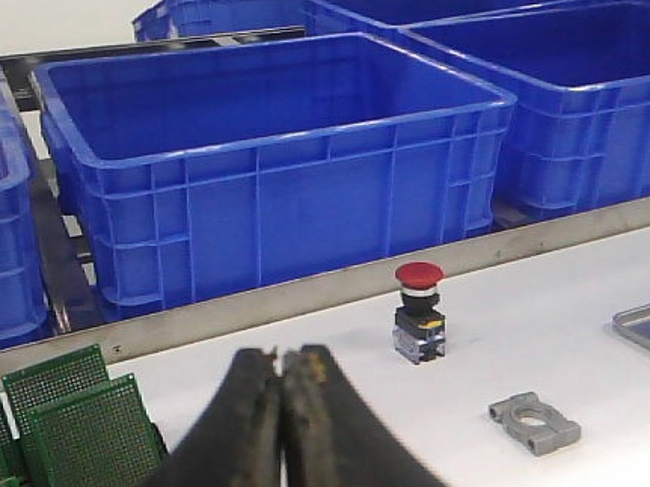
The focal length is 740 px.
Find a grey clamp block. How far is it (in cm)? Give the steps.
Pixel: (546, 430)
Edges: (507, 400), (564, 446)
Apparent span = sqrt((564 - 507)**2 + (446 - 400)**2) = 73 px
Actual span ~ 5.2 cm
Depth = focal length * actual span / apparent span = 740 * 5.2 / 73 = 52.7 cm
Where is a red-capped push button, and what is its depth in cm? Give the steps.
Pixel: (420, 275)
Edges: (395, 275), (444, 275)
Apparent span = 444 - 395 = 49 px
Actual span ~ 3.7 cm
Depth = focal length * actual span / apparent span = 740 * 3.7 / 49 = 55.9 cm
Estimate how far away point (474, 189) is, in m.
0.718
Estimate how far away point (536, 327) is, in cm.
63.7
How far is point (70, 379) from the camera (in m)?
0.446
